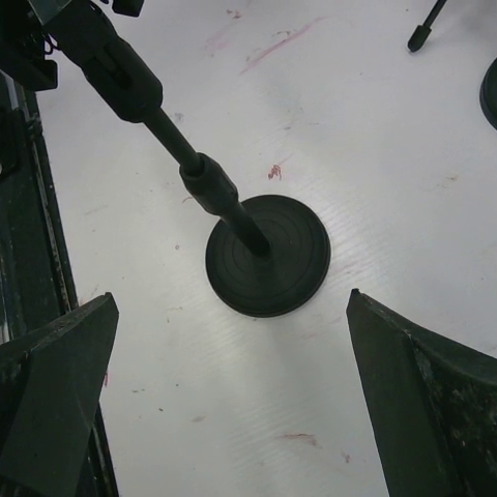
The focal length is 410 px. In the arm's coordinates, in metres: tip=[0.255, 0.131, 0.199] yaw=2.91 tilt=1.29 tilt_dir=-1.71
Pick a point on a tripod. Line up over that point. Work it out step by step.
Tripod: at (269, 245)
Going straight down, the gripper lands at: (311, 366)
Gap right in the picture ≈ -0.026 m
Gap up in the picture ≈ 0.099 m
Picture right, in the arm's axes = (cos(yaw), sin(yaw)) = (cos(2.91), sin(2.91)) = (-0.973, 0.230)
Picture up, in the arm's axes = (-sin(yaw), cos(yaw)) = (-0.230, -0.973)
Move = gap right * picture right + gap up * picture up = -0.026 * (-0.973, 0.230) + 0.099 * (-0.230, -0.973) = (0.003, -0.102) m
Goal = tip + move = (0.255, 0.131) + (0.003, -0.102) = (0.258, 0.029) m
Distance to move = sqrt(0.003^2 + (-0.102)^2) = 0.102 m
Lined up to begin with (within 0.02 m)? 0.102 >= 0.02, so no
